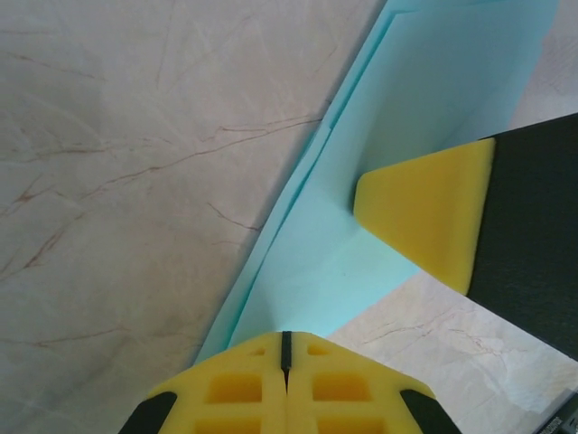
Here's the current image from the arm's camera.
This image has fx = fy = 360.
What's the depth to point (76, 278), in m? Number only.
0.069
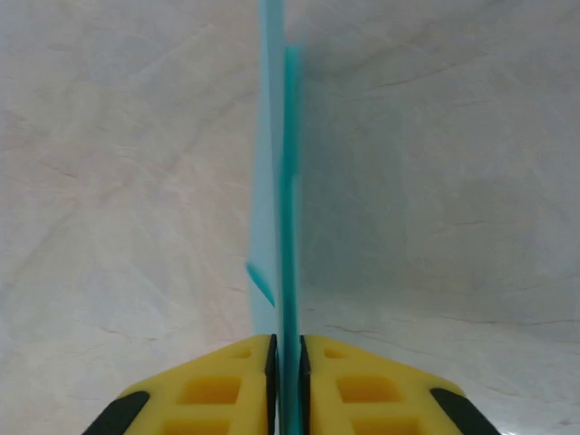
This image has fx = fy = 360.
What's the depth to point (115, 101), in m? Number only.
0.211
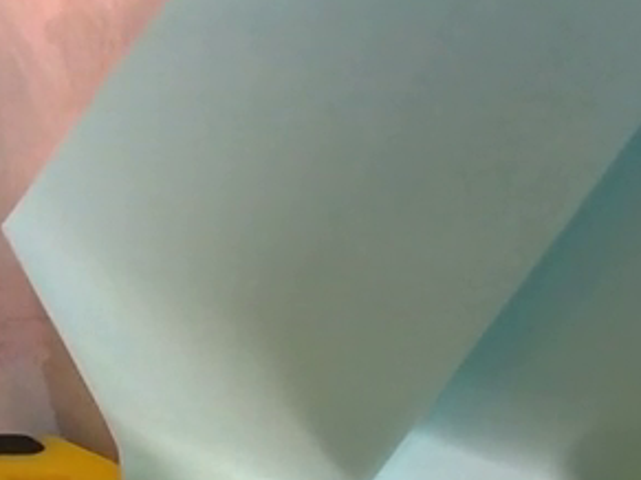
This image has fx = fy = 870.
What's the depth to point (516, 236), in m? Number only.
0.074
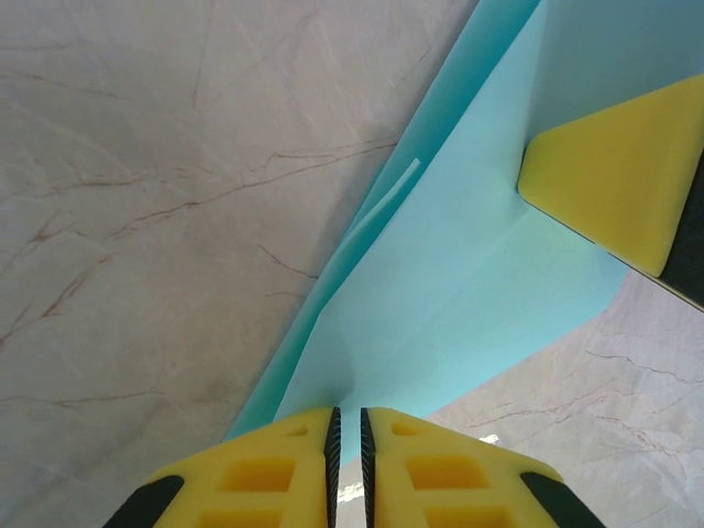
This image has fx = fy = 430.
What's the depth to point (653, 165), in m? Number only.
0.073
